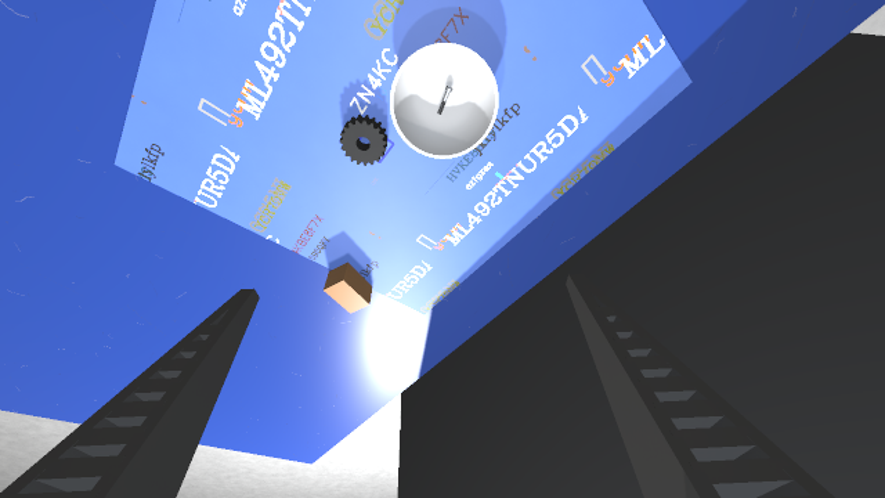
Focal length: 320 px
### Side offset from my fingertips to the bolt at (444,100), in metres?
right by 0.019 m

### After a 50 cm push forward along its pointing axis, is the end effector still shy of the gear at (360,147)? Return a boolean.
false

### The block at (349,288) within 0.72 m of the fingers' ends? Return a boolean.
true

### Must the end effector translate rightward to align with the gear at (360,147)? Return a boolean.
false

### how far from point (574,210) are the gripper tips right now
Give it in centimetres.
32.3 cm

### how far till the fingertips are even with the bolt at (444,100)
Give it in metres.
0.228 m

